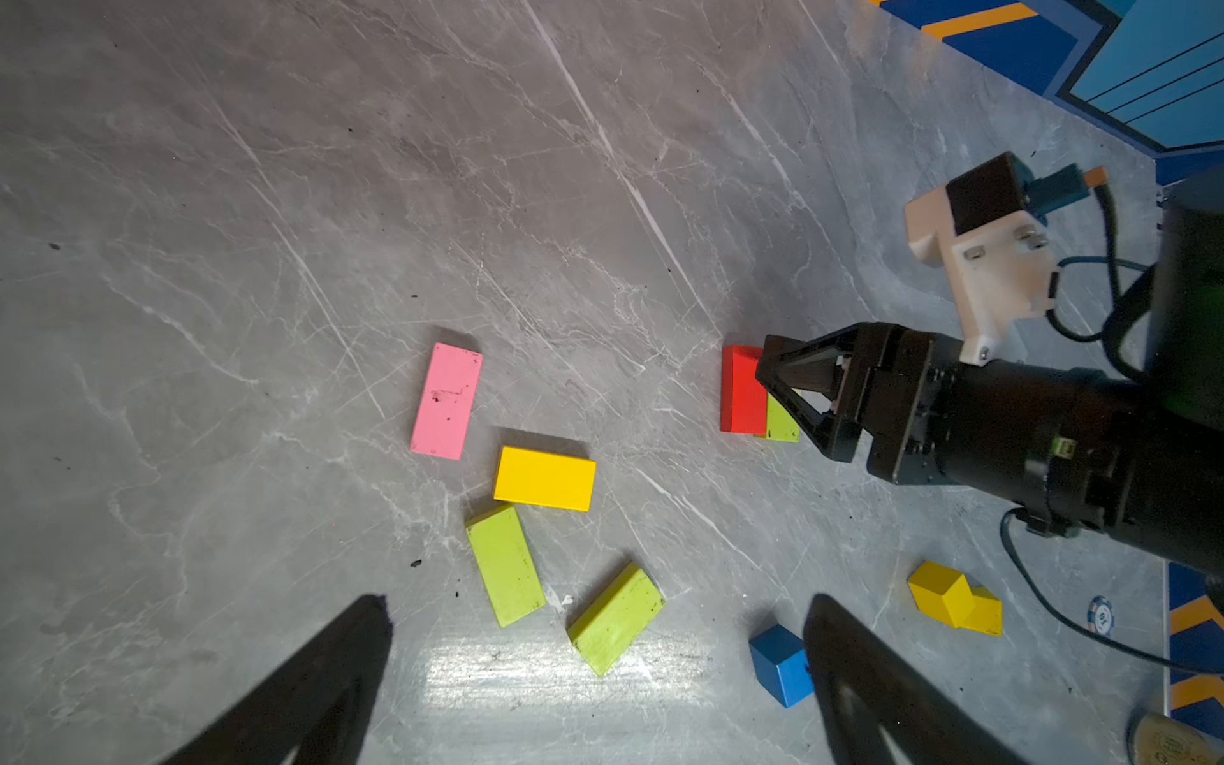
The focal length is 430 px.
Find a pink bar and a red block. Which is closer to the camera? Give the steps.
Pink bar: at (440, 431), depth ≈ 24.8 cm
Red block: at (746, 396), depth ≈ 31.3 cm
Comparison: 24.8 < 31.3
Closer: pink bar
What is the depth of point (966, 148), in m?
0.428
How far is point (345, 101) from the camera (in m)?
0.258
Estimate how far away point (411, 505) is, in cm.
25.5
